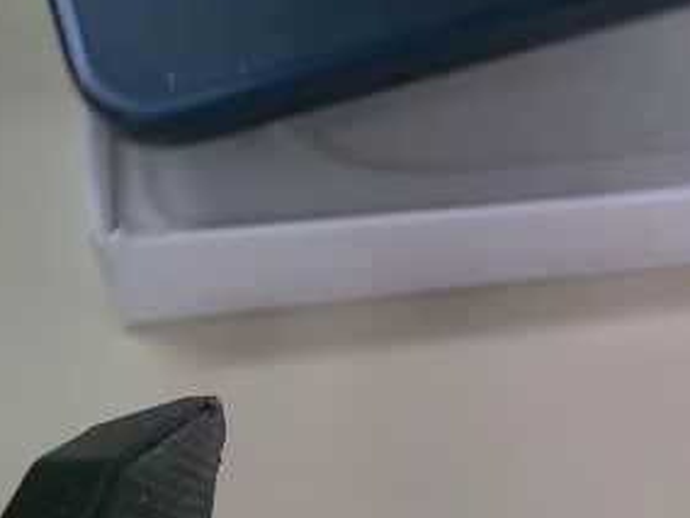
### Which one's further back, the point at <577, 244> or the point at <253, 57>? Tell me briefly.
The farther one is the point at <577, 244>.

### Using depth, how far is the point at <278, 93> from the point at <450, 334> in inches? Tell me briefly.
It's about 2.2 inches.

### how much behind the point at <278, 93> is the point at <450, 334>
In inches, please. Tell me briefly.
The point at <450, 334> is 1.3 inches farther back.

### closest to cam between the point at <681, 268> and the point at <83, 86>? Tell me briefly.
The point at <83, 86> is in front.

### If I'm looking through this camera, how far away is the point at <623, 10> in inches? Tell me briefly.
Its depth is about 5.5 inches.

